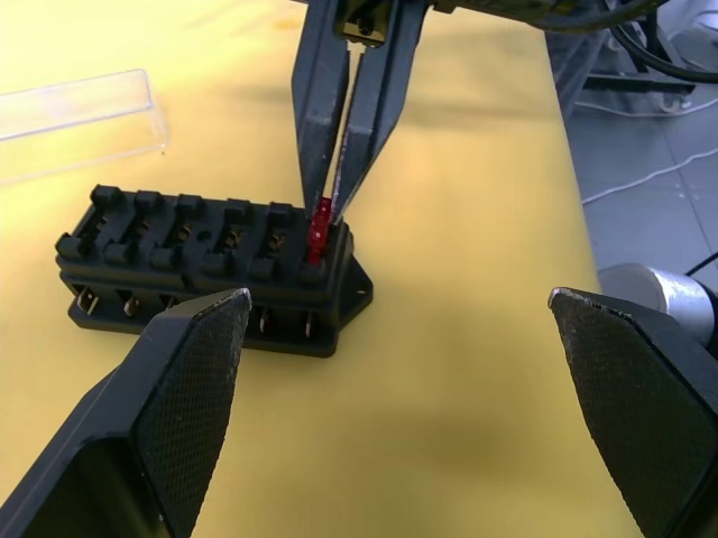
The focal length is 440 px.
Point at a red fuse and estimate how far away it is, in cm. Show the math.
Location: (320, 228)
Edges: (312, 263), (326, 198)
Apparent size = sqrt((326 - 312)^2 + (263 - 198)^2) = 66 px
Real size: about 2.2 cm
Depth = focal length * real size / apparent size = 440 * 2.2 / 66 = 14.7 cm
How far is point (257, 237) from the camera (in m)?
0.141
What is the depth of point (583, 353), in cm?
8.8
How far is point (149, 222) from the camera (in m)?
0.151
